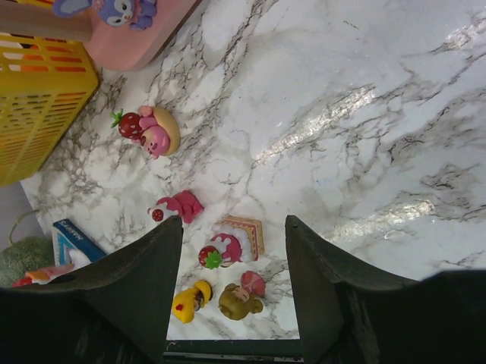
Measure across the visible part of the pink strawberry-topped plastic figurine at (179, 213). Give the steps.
Physical span ≈ 4.3 cm
Endpoints: (164, 197), (188, 223)
Span in the image = √((188 − 164)² + (223 − 197)²) = 35 px
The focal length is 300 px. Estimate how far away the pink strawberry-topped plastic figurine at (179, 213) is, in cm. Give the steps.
Distance = focal length × physical span / span in the image = 300 × 4.3 / 35 = 36.9 cm
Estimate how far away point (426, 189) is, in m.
0.220
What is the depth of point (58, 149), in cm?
56.3
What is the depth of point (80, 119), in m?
0.487
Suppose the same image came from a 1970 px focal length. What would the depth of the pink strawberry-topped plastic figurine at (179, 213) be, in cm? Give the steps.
Distance = focal length × physical span / span in the image = 1970 × 4.3 / 35 = 242.0 cm
